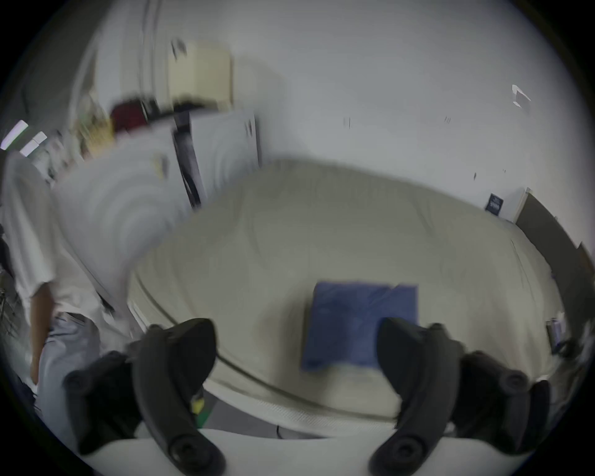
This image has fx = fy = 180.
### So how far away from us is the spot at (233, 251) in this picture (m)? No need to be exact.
The spot at (233, 251) sits about 0.48 m away.

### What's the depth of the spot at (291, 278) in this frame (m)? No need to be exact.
Maybe 0.41 m.

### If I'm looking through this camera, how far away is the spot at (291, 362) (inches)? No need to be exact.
The camera is 10 in from the spot at (291, 362).

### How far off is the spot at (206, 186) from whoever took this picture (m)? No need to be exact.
I'd estimate 0.77 m.

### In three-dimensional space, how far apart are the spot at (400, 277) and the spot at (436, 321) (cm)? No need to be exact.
15 cm

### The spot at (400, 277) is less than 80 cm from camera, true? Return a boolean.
True

